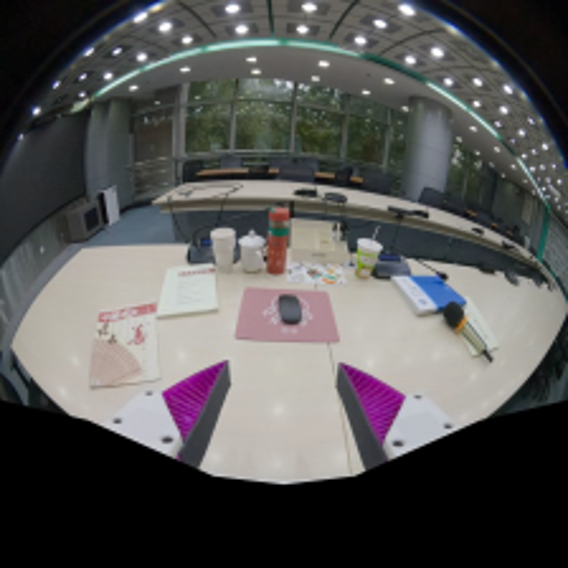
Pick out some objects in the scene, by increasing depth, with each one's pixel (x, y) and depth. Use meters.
red paper booklet: [125, 338], 0.461 m
black yellow microphone: [455, 315], 0.545 m
pink mouse pad: [257, 318], 0.582 m
black computer mouse: [287, 303], 0.614 m
white notebook: [186, 290], 0.644 m
red bottle: [277, 216], 0.657 m
blue white book: [427, 295], 0.675 m
white ceramic teapot: [252, 244], 0.699 m
green white drink cup: [368, 249], 0.700 m
sticker sheet: [295, 272], 0.785 m
cardboard box: [310, 239], 0.872 m

